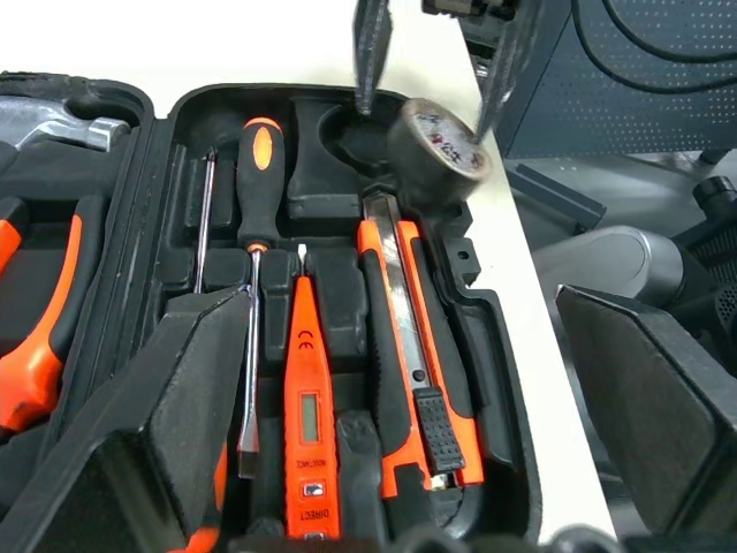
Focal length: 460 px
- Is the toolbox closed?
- No, it's open.
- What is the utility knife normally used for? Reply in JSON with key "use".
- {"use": "cutting materials such as cardboard or paper"}
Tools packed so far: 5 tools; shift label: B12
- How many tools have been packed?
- 5 tools have been packed so far.
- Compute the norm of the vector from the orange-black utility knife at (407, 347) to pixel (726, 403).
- 132 millimetres.
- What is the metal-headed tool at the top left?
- A hammer.
